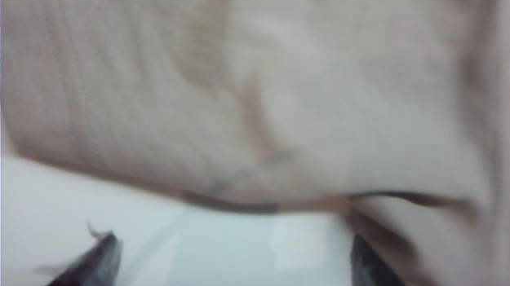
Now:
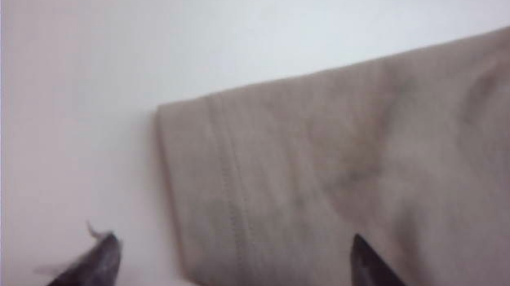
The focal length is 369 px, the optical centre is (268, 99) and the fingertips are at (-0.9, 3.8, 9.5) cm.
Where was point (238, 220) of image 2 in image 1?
[70, 85]
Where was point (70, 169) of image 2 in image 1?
out of view
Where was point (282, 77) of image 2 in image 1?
out of view
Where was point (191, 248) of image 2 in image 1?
[14, 116]
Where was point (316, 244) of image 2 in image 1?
[160, 107]
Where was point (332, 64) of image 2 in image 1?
out of view
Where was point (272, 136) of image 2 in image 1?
[110, 1]
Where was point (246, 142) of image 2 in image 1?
[77, 5]
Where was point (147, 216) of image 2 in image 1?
out of view
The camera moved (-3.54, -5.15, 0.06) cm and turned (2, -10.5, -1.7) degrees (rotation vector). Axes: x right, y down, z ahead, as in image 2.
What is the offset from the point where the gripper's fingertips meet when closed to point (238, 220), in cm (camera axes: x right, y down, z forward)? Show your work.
Same point in image 1: (70, 85)
Lens distortion: small
Without the rotation = (70, 85) rotated by (-2, 10.5, 1.7) degrees = (151, 94)
Shift in y = 94 - 220 = -126 px
Pixels from centre = 94 - 99 = -5 px
Depth = (focal length * move down - pixels from centre * move ahead) / shift = (369 * (-5.15) - (-5) * 0.06) / (-126) = (-1900.35 - (-0.3)) / (-126) = -1900.05 / (-126) = 15.1 cm
Right of the camera = (x - centre x) * depth / focal length = (238 - 268) * 15.1 / 369 = -1.2 cm
Down from the camera = (y - centre y) * depth / focal length = (220 - 99) * 15.1 / 369 = 5.0 cm
Offset = (right, down, depth) - fingertips = (-1.2, 5.0, 15.1) - (-0.9, 3.8, 9.5) = (-0.3, 1.2, 5.6) cm
Between the fingers? no
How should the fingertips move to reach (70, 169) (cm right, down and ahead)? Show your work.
Same point in image 1: out of view, so can't triangulate
Depth ≈ 14.9 cm
Right of the camera = (x - centre x) * depth / focal length = (70 - 268) * 14.9 / 369 = -8.0 cm
Down from the camera = (y - centre y) * depth / focal length = (169 - 99) * 14.9 / 369 = 2.8 cm
Offset = (right, down, depth) - fingertips = (-8.0, 2.8, 14.9) - (-0.9, 3.8, 9.5) = (-7.1, -1.0, 5.4) cm
Between the fingers? no
